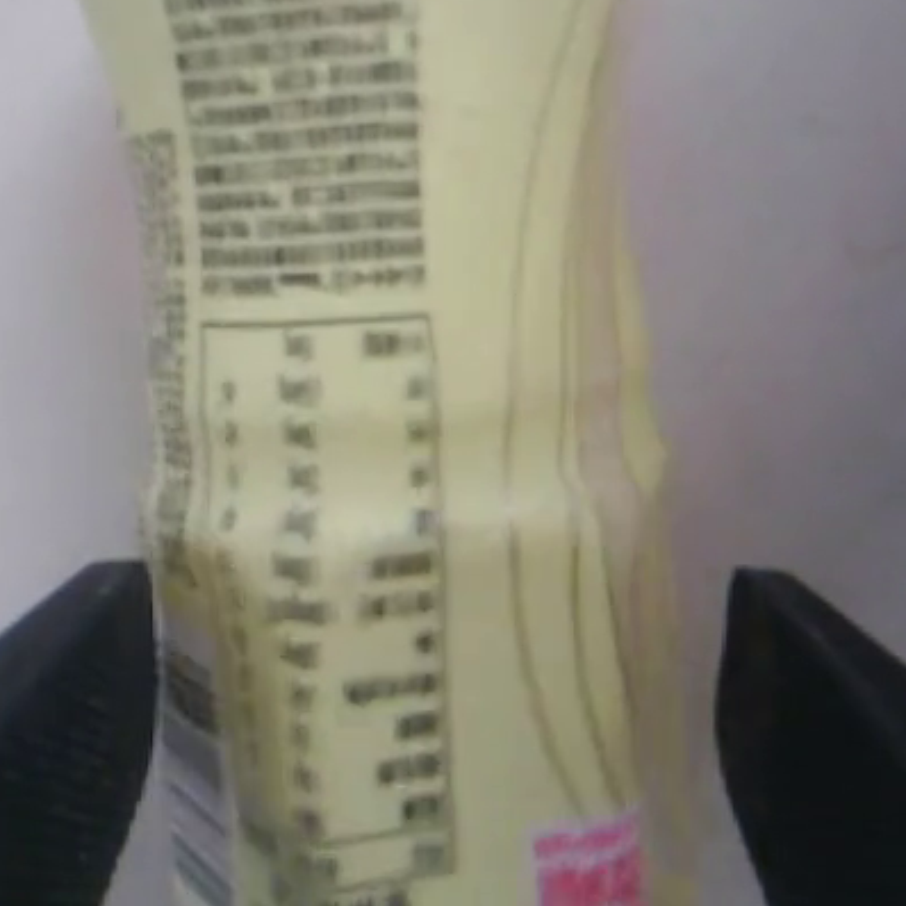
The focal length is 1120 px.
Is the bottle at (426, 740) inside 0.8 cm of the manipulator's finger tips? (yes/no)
no

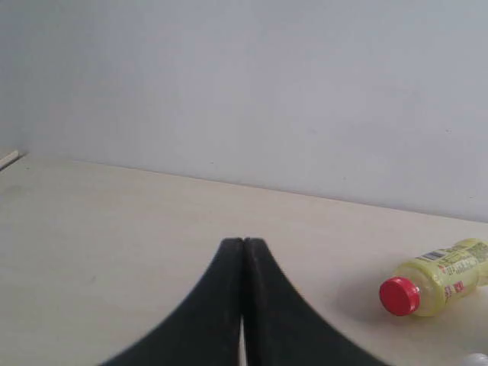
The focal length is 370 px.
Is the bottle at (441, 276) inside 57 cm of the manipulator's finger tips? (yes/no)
yes

